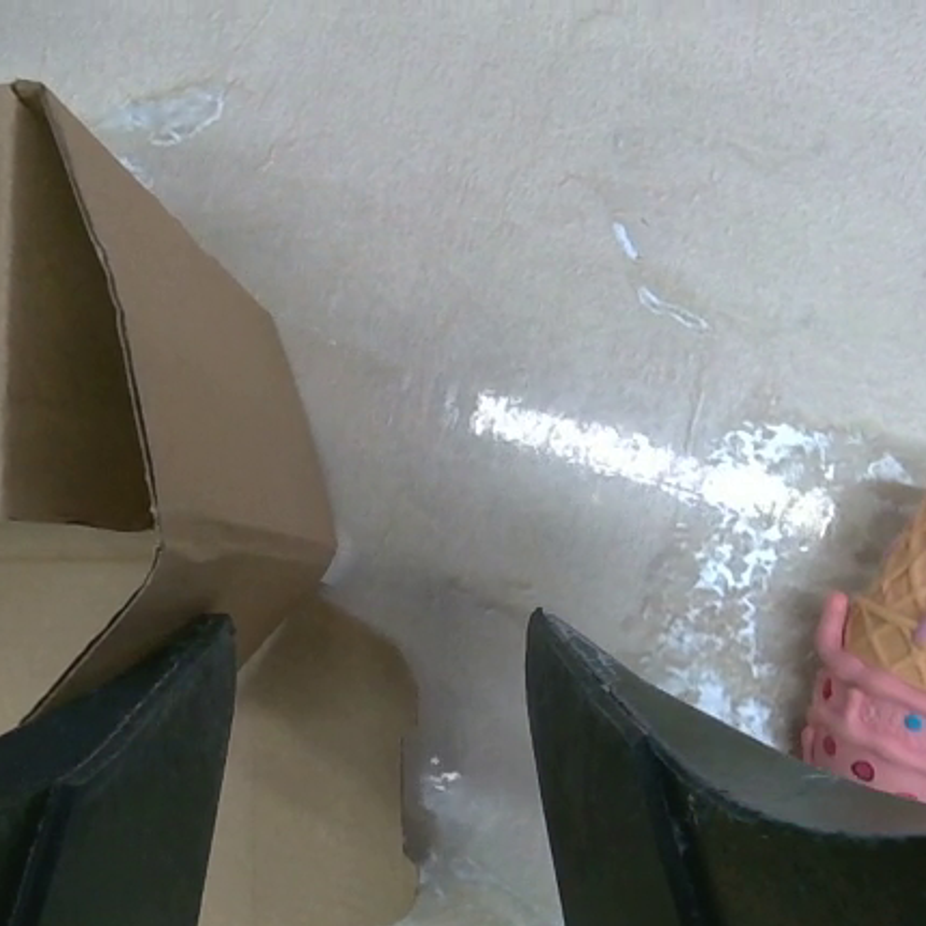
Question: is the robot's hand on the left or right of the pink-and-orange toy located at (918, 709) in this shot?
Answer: left

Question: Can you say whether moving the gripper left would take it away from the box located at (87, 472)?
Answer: no

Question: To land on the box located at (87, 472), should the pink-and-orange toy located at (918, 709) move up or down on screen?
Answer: up

